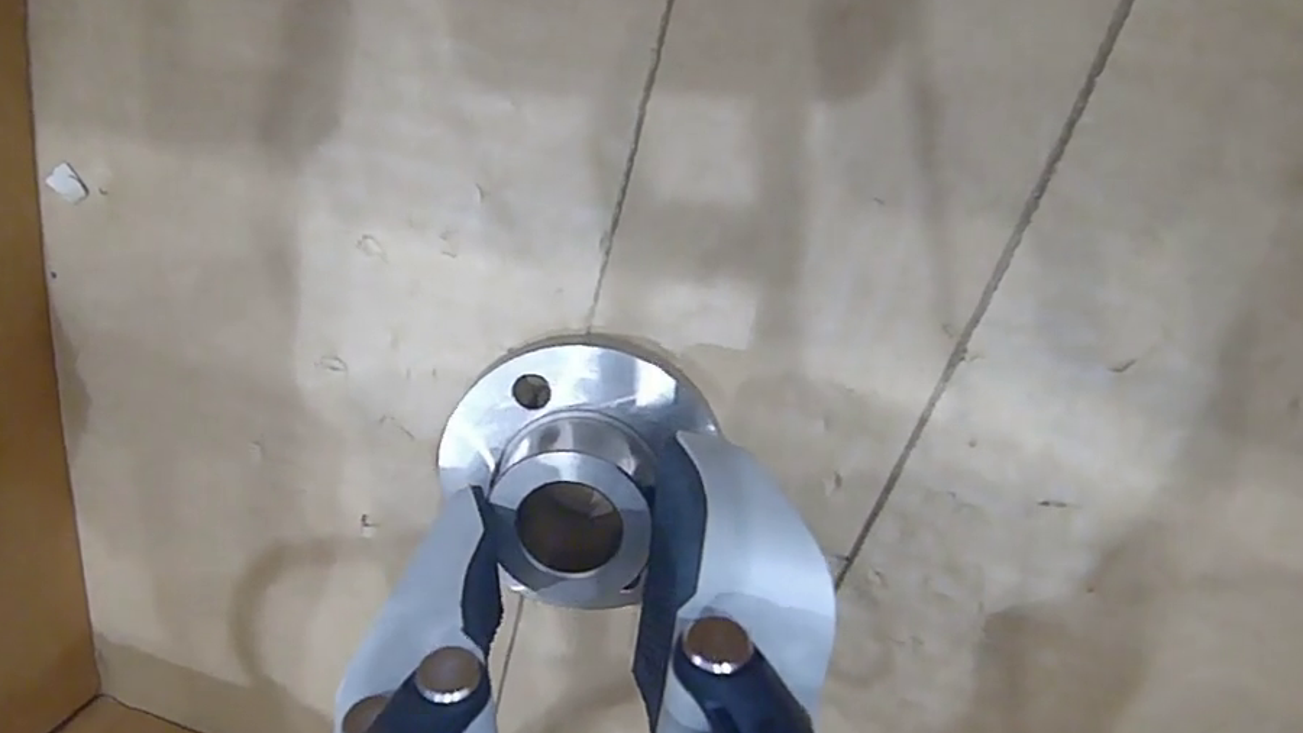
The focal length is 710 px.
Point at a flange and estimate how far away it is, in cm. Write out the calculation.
Pixel: (568, 425)
Edge pixels: (509, 578), (622, 341)
Size in pixels = √((622 − 509)² + (578 − 341)²) = 263 px
Real size ≈ 4.6 cm
Depth = focal length × real size / size in pixels = 710 × 4.6 / 263 = 12.4 cm
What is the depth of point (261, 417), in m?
0.15
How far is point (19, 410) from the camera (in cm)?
14.5
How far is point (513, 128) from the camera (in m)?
0.12
